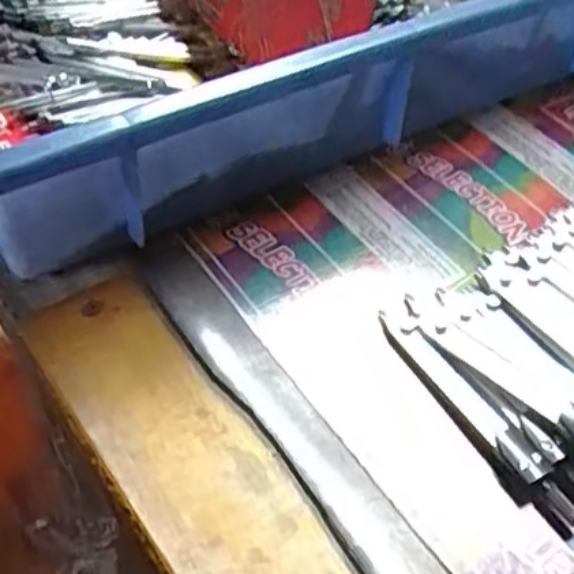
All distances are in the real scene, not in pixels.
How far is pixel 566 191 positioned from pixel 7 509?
44.4 centimetres

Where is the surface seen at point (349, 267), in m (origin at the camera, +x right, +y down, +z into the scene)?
(0.029, -0.009, 0.370)

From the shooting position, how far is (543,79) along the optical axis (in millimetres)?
468

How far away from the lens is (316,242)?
1.261 feet

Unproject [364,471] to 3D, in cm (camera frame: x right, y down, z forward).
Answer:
(2.9, 6.9, 29.5)

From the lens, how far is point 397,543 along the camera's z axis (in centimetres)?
27.5

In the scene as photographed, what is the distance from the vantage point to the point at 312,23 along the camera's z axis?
40.7cm

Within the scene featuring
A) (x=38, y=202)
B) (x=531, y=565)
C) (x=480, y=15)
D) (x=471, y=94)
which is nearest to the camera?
(x=531, y=565)

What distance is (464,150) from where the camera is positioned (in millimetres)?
431

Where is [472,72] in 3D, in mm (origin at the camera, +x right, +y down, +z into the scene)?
(98, -113, 419)

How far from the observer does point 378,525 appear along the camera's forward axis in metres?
0.280

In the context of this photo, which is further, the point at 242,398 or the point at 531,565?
the point at 242,398

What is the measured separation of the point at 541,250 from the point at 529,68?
0.138 metres

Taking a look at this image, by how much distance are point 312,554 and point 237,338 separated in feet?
0.321

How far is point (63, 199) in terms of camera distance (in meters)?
0.316

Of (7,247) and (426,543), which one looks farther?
(7,247)

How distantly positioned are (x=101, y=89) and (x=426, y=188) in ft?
0.611

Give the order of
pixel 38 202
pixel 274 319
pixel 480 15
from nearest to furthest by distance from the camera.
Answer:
pixel 38 202 < pixel 274 319 < pixel 480 15

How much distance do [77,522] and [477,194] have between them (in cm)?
38.2

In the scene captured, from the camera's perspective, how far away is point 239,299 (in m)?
0.355

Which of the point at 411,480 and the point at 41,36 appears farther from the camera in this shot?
the point at 41,36

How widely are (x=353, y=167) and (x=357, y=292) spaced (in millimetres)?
90

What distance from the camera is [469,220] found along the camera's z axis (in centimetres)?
39.7
